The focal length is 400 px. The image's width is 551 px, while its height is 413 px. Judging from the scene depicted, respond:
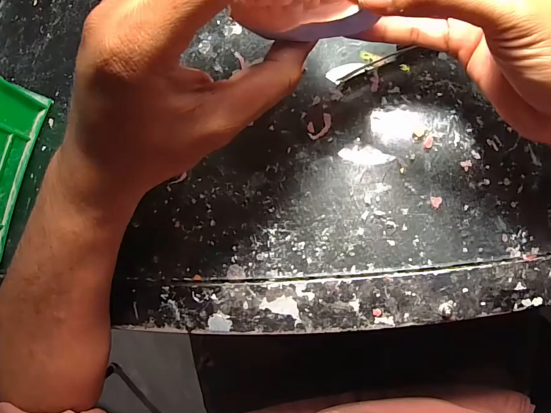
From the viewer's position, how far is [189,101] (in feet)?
0.48

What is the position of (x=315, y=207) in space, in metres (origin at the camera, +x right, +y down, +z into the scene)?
(0.024, 0.001, 0.236)

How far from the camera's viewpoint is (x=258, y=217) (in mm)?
243

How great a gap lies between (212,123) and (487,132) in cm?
17.1

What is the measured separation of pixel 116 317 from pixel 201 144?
16.2 cm

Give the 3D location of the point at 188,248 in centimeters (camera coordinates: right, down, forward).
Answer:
(-5.6, 2.7, 25.0)

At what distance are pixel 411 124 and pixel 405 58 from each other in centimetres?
4.7

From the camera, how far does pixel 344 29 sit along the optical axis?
157 millimetres

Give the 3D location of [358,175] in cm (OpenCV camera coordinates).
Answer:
(4.9, -1.9, 23.3)

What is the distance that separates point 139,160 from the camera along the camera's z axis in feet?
0.52

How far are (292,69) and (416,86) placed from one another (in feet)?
0.36

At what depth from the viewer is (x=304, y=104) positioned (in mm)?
245

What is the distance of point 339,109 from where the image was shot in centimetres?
24.1

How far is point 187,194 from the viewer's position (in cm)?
25.4

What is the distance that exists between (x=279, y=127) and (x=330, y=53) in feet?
0.20

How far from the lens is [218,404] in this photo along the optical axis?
0.47m

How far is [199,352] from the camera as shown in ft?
1.66

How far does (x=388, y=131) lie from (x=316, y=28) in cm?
10.1
